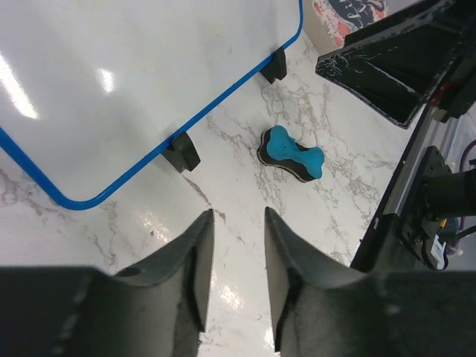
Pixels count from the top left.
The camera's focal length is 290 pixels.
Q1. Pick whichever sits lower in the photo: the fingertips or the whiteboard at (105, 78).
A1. The fingertips.

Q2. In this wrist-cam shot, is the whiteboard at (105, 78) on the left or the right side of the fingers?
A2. Left.

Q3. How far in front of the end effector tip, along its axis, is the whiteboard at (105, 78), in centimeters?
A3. 8.8 cm.

